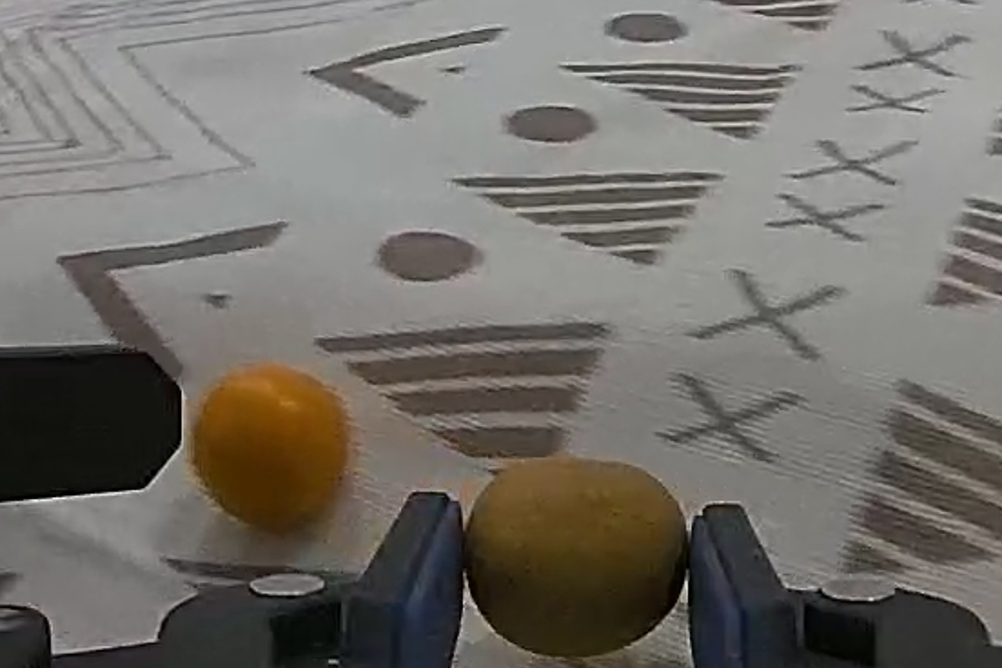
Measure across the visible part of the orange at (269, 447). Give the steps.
Actual size: about 2.6 cm
Endpoints: (243, 525), (296, 368)
Size in pixels = sqrt((296 - 243)^2 + (525 - 368)^2) = 166 px
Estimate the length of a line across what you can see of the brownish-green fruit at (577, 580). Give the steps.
Actual size: about 2.1 cm
Endpoints: (577, 458), (577, 659)
Size in pixels = 659 - 458 = 201 px
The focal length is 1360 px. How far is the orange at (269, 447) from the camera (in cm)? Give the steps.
Depth = focal length * actual size / size in pixels = 1360 * 2.6 / 166 = 21.3 cm
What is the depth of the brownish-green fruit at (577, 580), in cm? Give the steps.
Depth = focal length * actual size / size in pixels = 1360 * 2.1 / 201 = 14.2 cm
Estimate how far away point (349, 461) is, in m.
0.208
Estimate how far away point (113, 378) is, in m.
0.156
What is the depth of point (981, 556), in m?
0.177
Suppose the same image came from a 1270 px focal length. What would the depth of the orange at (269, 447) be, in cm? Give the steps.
Depth = focal length * actual size / size in pixels = 1270 * 2.6 / 166 = 19.9 cm
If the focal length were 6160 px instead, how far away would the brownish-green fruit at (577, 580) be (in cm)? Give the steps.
Depth = focal length * actual size / size in pixels = 6160 * 2.1 / 201 = 64.4 cm
